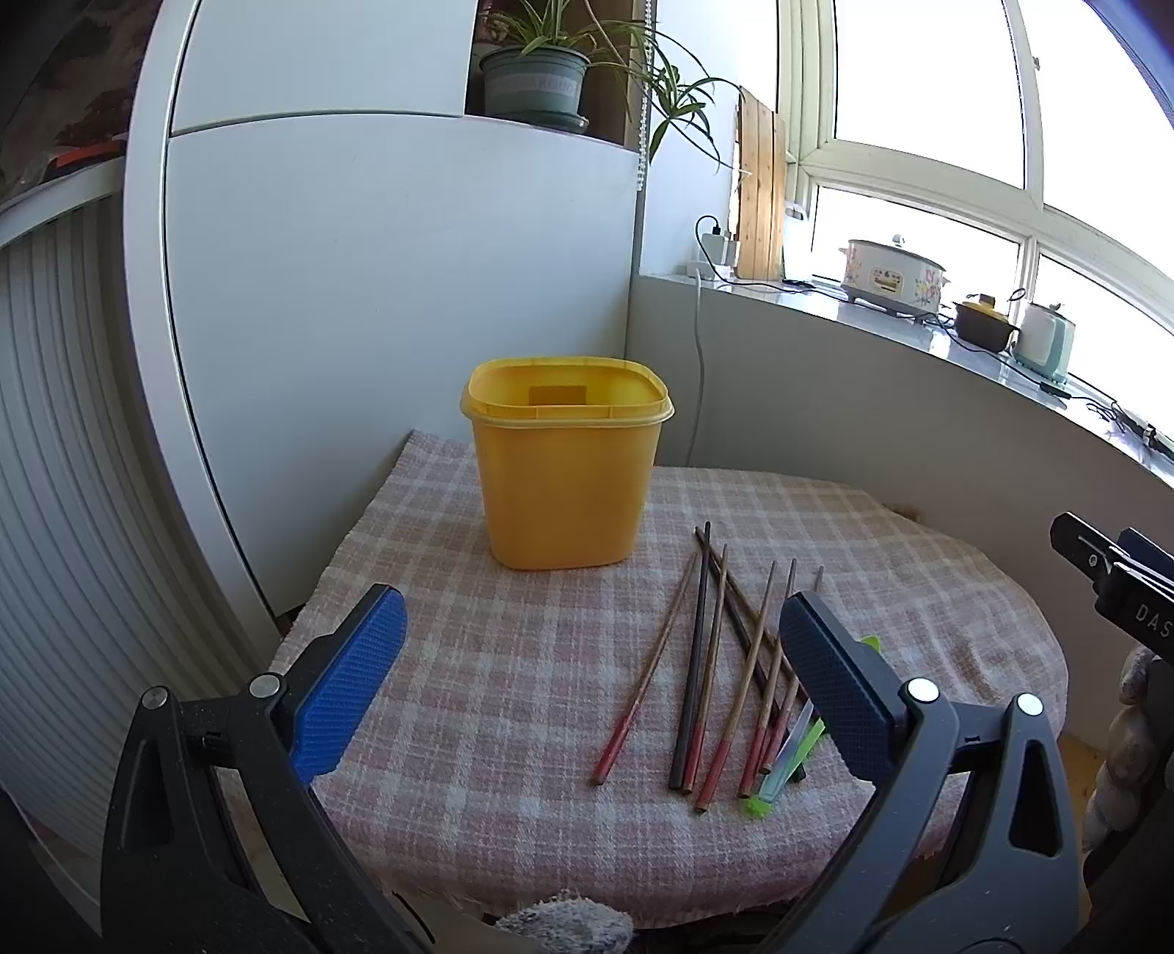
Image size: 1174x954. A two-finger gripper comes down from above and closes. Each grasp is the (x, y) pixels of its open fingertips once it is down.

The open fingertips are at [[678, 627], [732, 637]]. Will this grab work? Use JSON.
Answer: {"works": true}

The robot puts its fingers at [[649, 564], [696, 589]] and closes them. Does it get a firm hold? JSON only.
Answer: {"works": false, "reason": "finger_hits_object"}

